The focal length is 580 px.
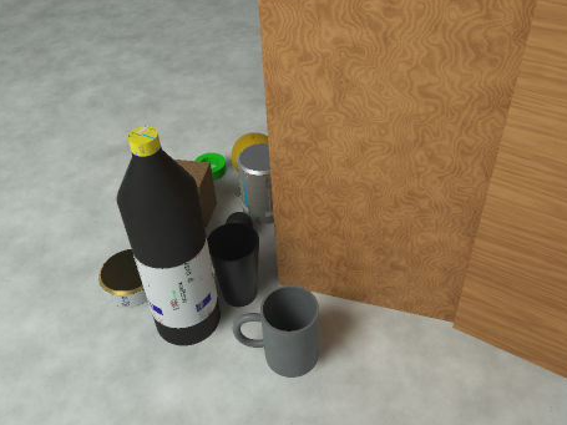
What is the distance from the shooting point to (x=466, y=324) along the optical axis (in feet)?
2.468

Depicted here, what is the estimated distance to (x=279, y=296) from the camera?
0.722 metres

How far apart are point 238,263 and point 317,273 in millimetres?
120

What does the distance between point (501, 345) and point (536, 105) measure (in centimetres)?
35.1

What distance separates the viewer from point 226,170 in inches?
40.11

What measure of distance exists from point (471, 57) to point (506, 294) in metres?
0.299

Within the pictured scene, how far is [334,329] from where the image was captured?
30.71 inches

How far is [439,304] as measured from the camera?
2.507ft

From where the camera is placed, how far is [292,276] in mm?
815

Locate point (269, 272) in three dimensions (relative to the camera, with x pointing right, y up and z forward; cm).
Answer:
(-2.0, -8.7, 85.4)

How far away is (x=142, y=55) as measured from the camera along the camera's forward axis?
133.0cm

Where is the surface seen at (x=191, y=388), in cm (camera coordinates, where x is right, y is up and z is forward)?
(-11.4, -21.6, 72.8)

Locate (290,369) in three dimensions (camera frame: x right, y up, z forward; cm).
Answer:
(0.9, -19.1, 72.0)

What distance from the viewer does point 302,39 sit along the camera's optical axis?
55.5 centimetres

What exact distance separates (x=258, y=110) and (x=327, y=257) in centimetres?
47.9

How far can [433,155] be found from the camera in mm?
604
